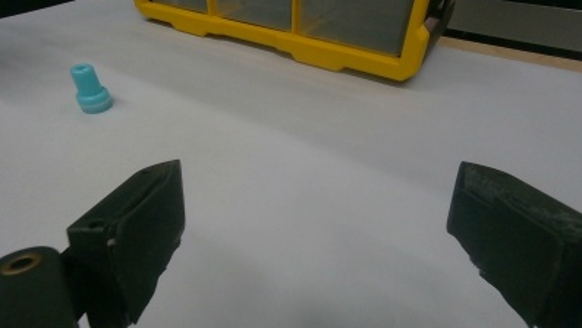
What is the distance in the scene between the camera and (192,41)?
392mm

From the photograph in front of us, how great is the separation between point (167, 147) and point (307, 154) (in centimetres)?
10.6

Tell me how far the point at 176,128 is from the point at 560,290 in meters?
0.25

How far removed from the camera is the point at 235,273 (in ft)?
0.55

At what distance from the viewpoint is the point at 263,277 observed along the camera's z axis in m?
0.17

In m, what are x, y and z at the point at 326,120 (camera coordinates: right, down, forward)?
(0.029, -0.037, 0.269)

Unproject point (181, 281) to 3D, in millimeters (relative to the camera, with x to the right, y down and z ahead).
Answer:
(-56, 60, 161)

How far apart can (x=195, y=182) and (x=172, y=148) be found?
0.143ft

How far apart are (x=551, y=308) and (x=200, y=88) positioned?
0.977 feet

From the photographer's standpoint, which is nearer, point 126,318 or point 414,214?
point 126,318

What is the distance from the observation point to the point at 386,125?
265 millimetres

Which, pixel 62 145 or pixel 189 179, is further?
pixel 62 145

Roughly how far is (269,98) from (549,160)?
22.5 centimetres

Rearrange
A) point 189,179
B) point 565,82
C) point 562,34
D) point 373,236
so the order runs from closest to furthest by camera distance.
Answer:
point 373,236
point 189,179
point 565,82
point 562,34

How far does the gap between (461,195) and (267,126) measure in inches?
7.48

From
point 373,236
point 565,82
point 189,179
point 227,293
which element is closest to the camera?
point 227,293

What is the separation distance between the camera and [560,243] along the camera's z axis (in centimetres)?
6.2

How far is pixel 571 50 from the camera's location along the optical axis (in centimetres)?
131.2

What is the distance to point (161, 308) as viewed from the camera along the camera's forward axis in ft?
0.50

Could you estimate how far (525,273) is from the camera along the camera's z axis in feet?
0.23

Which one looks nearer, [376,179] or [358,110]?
[376,179]

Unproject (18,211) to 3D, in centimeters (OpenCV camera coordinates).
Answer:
(-16.9, 3.0, 19.2)

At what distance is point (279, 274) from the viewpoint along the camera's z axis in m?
0.17
